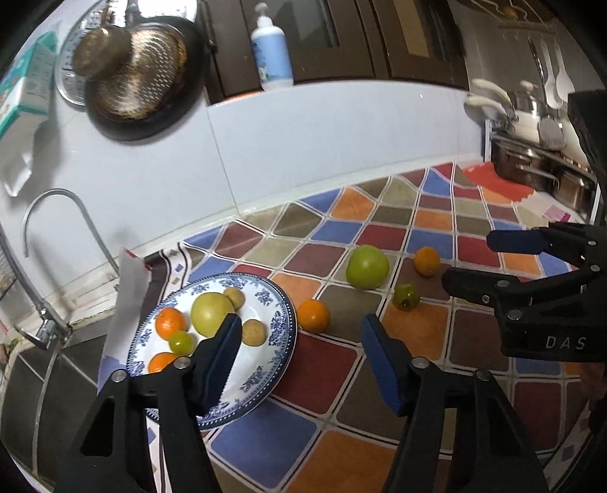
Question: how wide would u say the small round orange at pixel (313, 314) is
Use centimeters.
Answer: 3.2

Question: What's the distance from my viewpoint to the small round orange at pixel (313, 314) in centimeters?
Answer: 21.8

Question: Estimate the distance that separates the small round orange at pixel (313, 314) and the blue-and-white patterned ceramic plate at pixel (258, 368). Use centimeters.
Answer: 7.4

